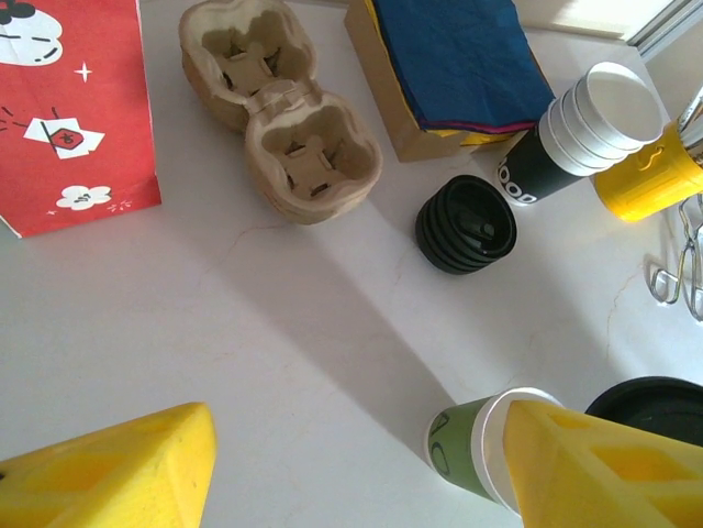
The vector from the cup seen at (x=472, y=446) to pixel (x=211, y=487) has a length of 8 inches.
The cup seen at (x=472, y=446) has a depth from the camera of 12 inches.
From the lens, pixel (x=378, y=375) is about 16 inches away.
